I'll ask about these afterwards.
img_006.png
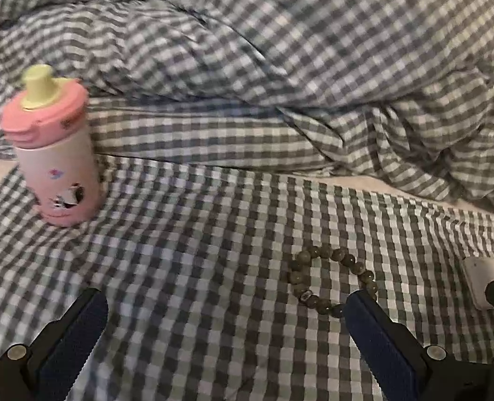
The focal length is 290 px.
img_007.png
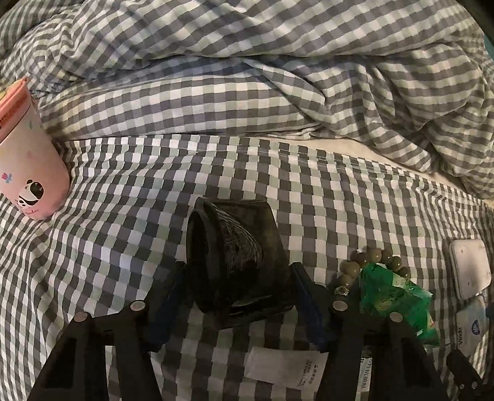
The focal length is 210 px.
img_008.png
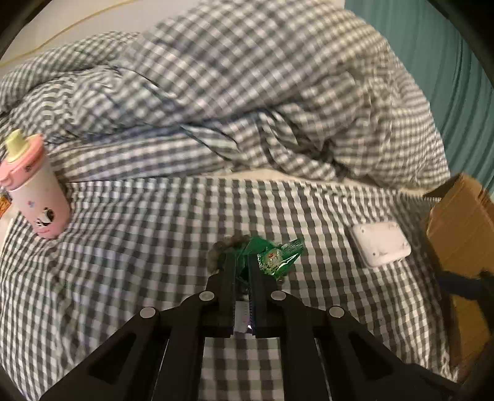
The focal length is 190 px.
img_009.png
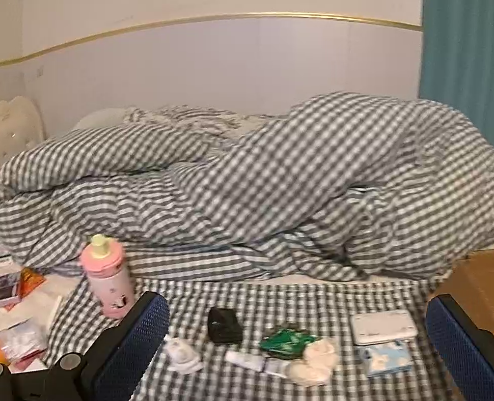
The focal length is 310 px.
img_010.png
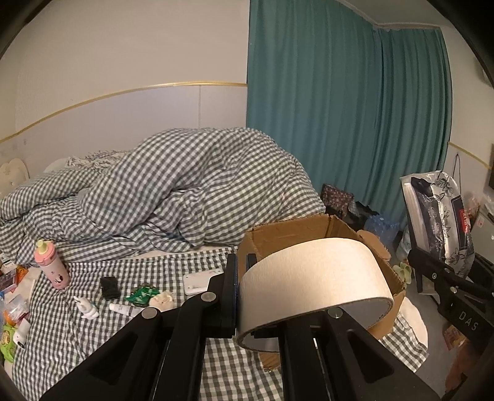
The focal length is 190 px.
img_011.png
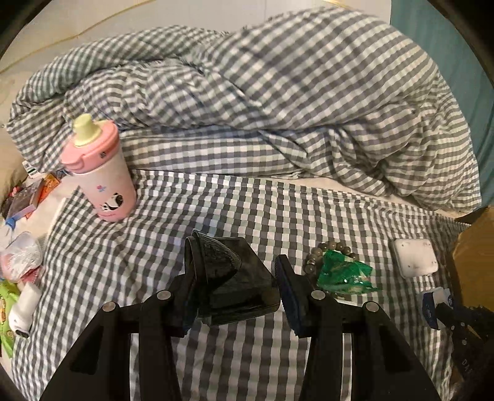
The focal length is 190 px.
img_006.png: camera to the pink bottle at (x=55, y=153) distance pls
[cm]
20.4 centimeters
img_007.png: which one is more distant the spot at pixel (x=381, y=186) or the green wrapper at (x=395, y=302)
The spot at pixel (x=381, y=186)
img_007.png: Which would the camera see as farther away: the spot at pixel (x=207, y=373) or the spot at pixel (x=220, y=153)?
The spot at pixel (x=220, y=153)
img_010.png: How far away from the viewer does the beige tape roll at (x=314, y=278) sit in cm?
6.7 centimeters
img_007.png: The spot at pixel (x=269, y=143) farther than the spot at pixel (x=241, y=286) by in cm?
9.8 centimeters
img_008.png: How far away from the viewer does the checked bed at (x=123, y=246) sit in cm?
18.2 centimeters
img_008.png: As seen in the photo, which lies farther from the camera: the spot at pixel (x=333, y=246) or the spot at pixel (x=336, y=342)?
The spot at pixel (x=333, y=246)
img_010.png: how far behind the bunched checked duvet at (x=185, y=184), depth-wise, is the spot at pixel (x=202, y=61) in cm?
45.7 centimeters
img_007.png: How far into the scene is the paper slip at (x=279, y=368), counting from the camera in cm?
8.0 centimeters
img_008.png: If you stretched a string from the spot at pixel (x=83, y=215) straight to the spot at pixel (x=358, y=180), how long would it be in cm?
47.1 centimeters
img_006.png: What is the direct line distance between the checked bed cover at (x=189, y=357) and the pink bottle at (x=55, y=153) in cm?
19.7 centimeters
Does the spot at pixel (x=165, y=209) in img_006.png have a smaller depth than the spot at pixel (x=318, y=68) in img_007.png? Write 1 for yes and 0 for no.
0
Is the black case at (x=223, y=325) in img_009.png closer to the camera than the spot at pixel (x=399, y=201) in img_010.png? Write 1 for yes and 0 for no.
1
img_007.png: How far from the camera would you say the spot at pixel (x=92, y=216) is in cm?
13.9 centimeters
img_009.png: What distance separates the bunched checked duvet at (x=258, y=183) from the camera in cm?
54.1 centimeters
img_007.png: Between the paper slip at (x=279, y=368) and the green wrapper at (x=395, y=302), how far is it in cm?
7.8 centimeters
